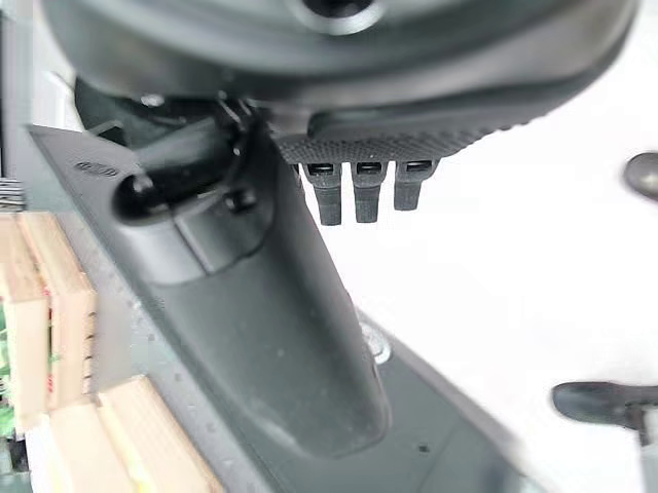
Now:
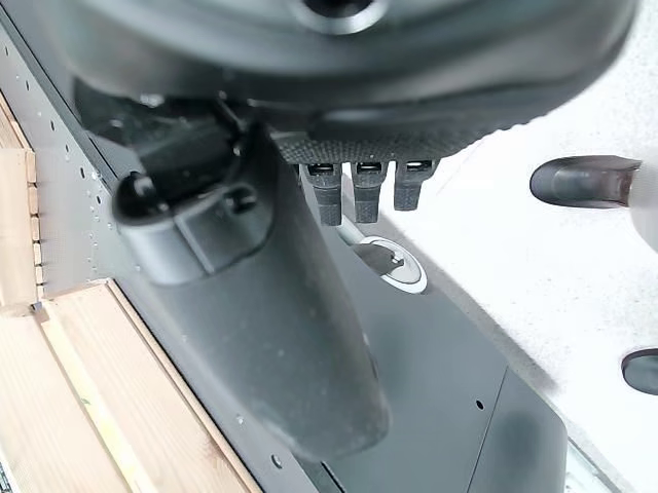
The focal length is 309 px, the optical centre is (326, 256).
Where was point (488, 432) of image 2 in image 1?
[428, 466]
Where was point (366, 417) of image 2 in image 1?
on the gripper
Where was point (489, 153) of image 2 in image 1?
[410, 253]
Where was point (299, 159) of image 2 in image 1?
on the gripper
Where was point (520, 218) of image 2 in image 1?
[441, 295]
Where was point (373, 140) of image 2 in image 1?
on the gripper
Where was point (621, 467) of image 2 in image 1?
out of view
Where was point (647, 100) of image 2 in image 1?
[489, 212]
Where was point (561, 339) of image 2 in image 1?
[496, 389]
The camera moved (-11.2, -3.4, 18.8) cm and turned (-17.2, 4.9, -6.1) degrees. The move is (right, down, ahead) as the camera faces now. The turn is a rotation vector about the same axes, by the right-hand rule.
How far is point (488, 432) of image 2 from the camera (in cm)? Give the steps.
Same point in image 1: (428, 466)
Lens distortion: small
With the camera's turn undone = (428, 466) rotated by (17.2, -4.9, 6.1) degrees = (373, 354)
Parallax in x = 373 − 488 = -115 px
Pixels from centre = 373 − 326 = 47 px
Depth = (focal length × move right − pixels from centre × move ahead) / parallax = (309 × (-11.2) − 47 × 18.8) / (-115) = (-3460.8 − 883.6) / (-115) = -4344.4 / (-115) = 37.8 cm
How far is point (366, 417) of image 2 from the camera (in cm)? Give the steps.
Same point in image 1: it moves with the camera, so can't triangulate
Depth by eye ≈ 9.1 cm
